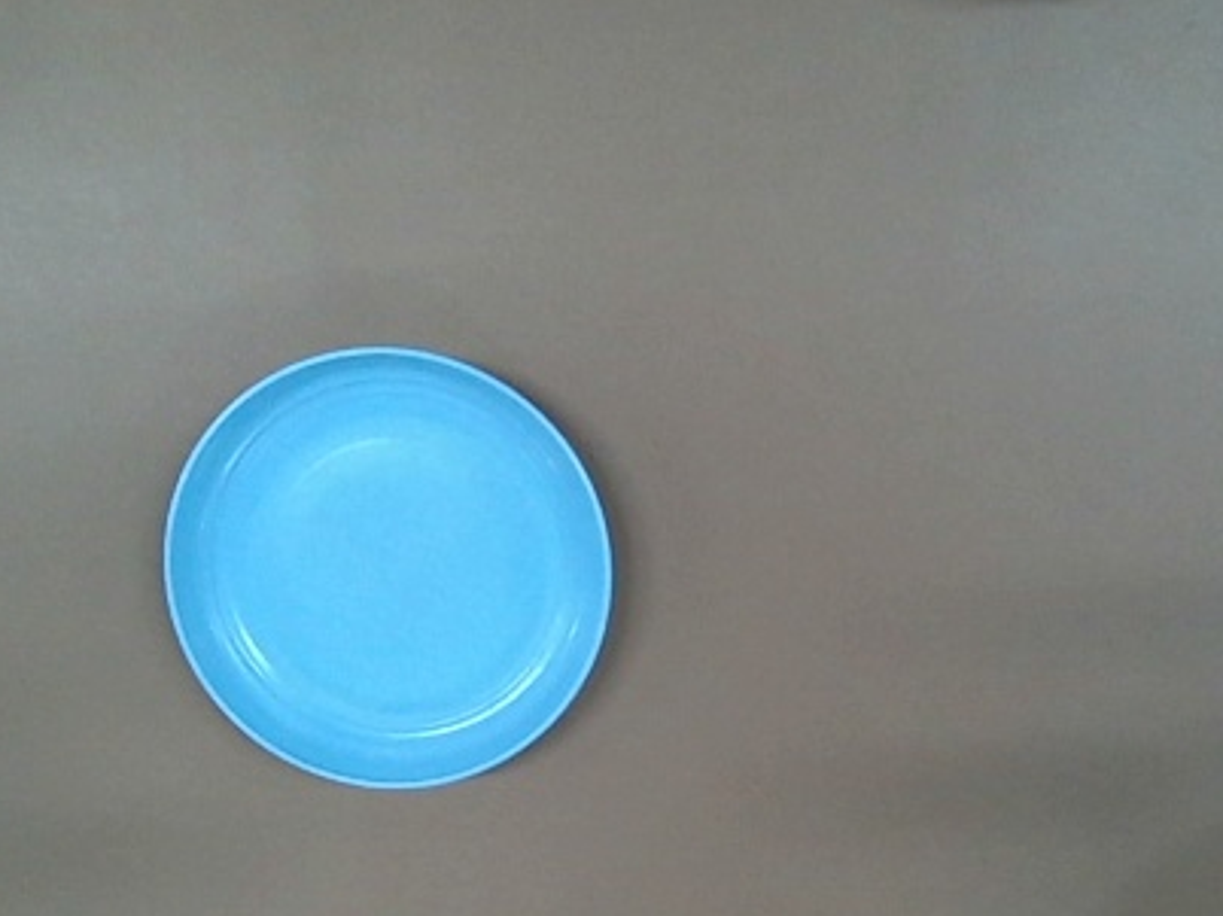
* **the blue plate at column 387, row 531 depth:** 0.538 m
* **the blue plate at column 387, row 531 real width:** 0.200 m
